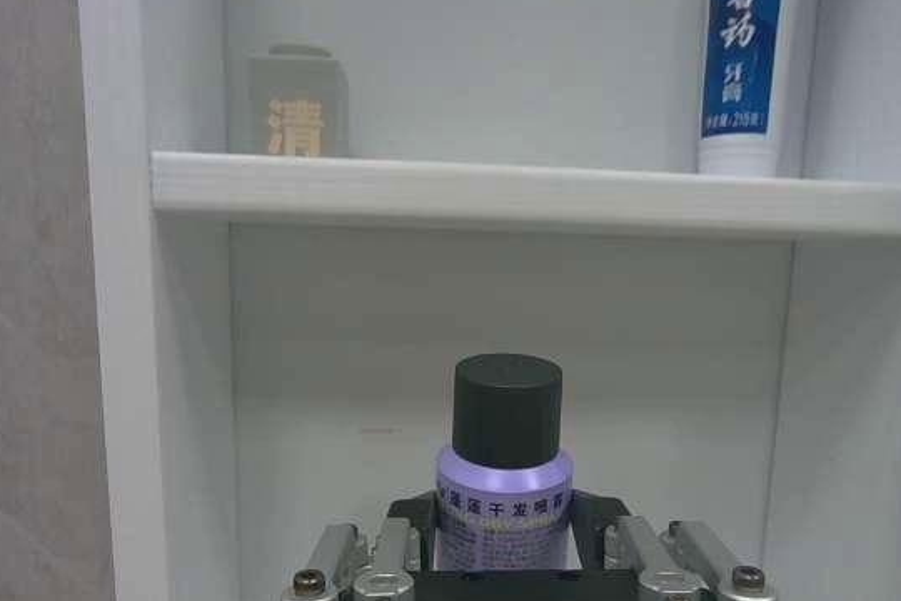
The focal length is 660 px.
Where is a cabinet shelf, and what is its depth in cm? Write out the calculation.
Location: (536, 197)
Edges: (546, 229), (548, 167)
Span in the image = sqrt((548 - 546)**2 + (229 - 167)**2) = 62 px
True span ~ 1.9 cm
Depth = focal length * true span / span in the image = 660 * 1.9 / 62 = 20.2 cm
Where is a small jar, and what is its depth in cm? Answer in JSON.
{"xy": [294, 104], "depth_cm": 22.4}
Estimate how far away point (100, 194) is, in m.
0.176
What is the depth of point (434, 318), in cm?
29.7
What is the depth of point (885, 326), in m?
0.254
